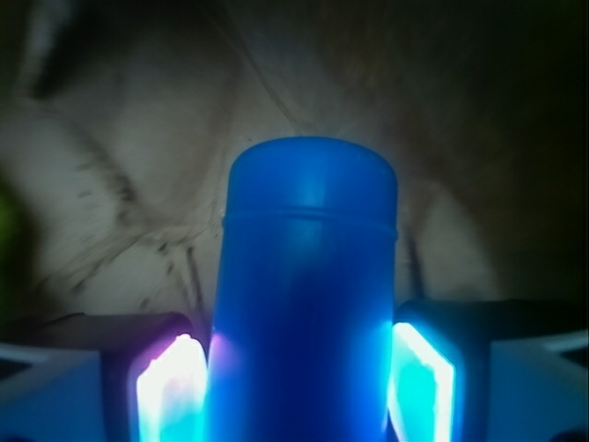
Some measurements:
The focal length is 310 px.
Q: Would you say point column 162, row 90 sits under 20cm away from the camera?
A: Yes.
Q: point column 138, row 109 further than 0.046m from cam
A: Yes.
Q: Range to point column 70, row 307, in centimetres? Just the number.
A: 8.5
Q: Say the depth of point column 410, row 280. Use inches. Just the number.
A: 4.0
